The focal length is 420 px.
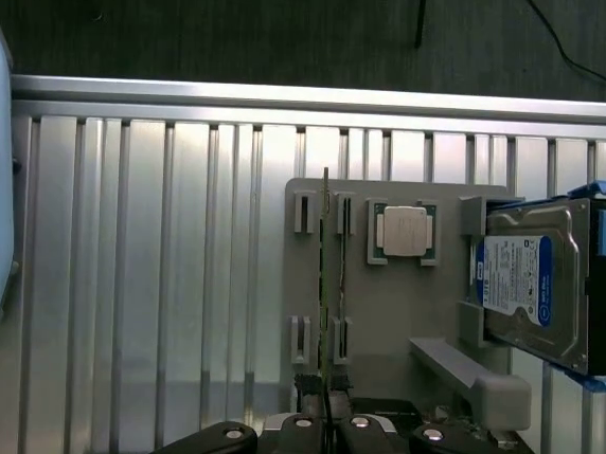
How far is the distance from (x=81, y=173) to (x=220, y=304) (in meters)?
0.174

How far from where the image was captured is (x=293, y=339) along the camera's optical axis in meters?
0.355

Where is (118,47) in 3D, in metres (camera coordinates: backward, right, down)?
(-1.217, -0.542, -0.528)

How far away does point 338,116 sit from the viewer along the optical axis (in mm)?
388

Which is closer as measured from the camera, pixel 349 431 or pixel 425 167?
pixel 349 431

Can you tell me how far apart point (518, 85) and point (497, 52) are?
123 millimetres

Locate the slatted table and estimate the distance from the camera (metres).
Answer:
(123, 292), 0.370 metres

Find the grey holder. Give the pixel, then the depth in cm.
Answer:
(387,322), 37.4 cm

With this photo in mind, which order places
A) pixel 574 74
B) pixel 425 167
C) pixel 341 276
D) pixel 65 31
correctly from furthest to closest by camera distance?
1. pixel 574 74
2. pixel 65 31
3. pixel 425 167
4. pixel 341 276

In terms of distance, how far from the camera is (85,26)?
3.987 feet

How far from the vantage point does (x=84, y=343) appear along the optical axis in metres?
0.367

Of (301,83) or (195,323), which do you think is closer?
(195,323)

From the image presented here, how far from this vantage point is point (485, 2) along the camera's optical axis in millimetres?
1316

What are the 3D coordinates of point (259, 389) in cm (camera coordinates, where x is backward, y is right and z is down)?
(-37.2, -4.0, 14.7)

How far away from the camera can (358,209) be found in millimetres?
376

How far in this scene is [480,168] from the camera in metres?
0.392

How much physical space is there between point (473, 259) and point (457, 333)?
7.0 centimetres

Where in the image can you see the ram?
(324, 282)

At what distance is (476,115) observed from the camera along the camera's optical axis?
40.0cm

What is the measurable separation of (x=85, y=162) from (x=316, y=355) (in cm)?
27.0
